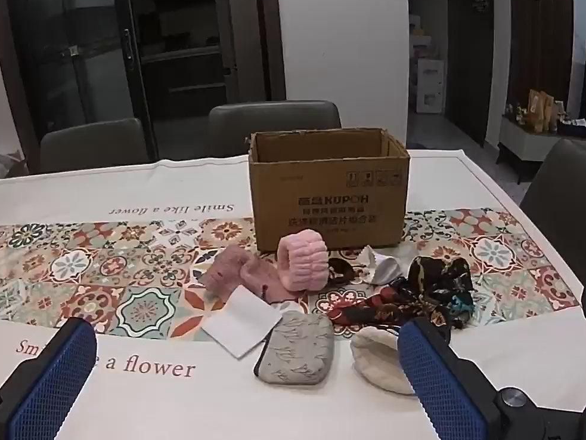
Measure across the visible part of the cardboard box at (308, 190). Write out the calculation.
True size ≈ 23.0 cm
Edges: (251, 193), (407, 185)
Size in the image = √((407 - 251)² + (193 - 185)²) = 156 px
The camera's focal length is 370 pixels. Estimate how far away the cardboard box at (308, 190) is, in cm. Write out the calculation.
Depth = focal length · true size / size in the image = 370 · 23.0 / 156 = 54.6 cm
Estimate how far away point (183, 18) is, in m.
3.49
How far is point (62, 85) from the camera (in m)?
1.82
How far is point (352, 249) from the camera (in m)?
0.57
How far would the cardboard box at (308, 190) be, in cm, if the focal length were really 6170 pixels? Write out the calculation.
Depth = focal length · true size / size in the image = 6170 · 23.0 / 156 = 909.7 cm
